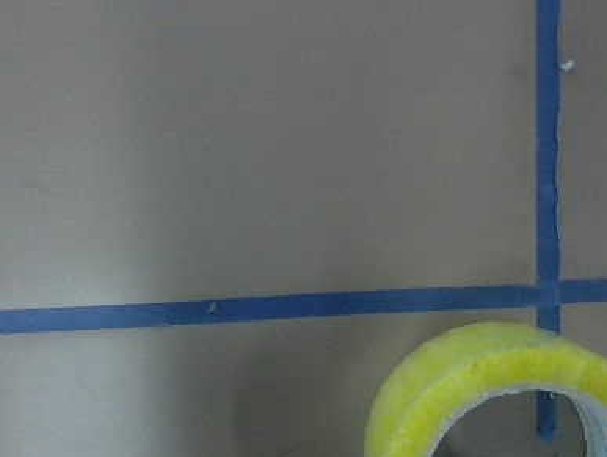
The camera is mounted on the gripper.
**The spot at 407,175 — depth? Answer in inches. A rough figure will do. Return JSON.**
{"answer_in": 11}

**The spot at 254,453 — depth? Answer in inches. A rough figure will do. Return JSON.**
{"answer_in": 11}

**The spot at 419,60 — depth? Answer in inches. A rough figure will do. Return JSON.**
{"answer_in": 11}

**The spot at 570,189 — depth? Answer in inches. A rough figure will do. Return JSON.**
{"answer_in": 11}

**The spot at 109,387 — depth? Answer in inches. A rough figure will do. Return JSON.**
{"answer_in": 11}

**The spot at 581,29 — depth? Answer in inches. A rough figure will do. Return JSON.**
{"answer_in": 11}

